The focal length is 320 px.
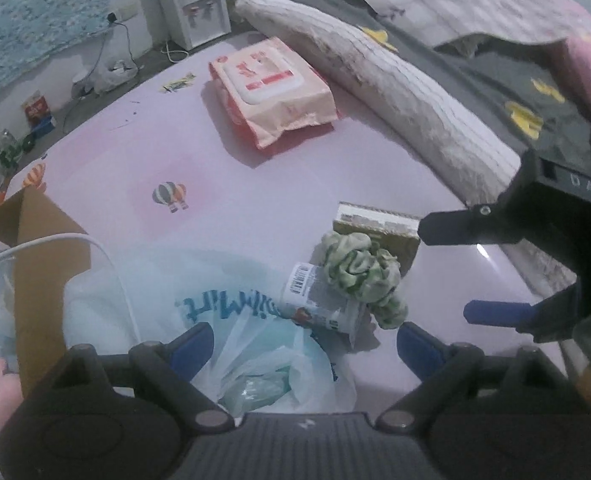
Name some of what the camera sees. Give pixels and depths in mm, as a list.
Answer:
- pink bed sheet [259, 185]: 336 mm
- green scrunchie [361, 272]: 204 mm
- barcoded packet [319, 298]: 226 mm
- cardboard box [44, 260]: 215 mm
- blue-lettered plastic bag [226, 311]: 204 mm

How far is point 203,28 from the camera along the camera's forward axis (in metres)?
1.287

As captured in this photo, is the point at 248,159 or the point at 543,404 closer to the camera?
the point at 543,404

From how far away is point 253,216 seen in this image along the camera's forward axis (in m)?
0.319

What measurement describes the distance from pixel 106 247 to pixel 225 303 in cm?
20.5

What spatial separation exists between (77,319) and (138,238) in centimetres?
16.4

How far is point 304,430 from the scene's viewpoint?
56 mm

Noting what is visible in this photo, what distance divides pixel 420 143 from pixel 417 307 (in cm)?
17.5

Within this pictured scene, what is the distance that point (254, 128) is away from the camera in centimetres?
32.4

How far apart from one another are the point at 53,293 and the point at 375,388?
0.953ft

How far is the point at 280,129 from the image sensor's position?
33.0 centimetres

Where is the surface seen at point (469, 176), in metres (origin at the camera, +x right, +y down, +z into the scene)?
(0.173, -0.066, 0.277)

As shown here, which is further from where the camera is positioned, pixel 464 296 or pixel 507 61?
pixel 507 61

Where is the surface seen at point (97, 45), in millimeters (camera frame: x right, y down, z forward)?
(-1006, -998, 1138)

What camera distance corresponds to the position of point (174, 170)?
356 millimetres

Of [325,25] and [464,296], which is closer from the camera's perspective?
[464,296]

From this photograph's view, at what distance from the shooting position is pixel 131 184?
35.4 centimetres

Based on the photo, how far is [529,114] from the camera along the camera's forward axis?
1.063 ft
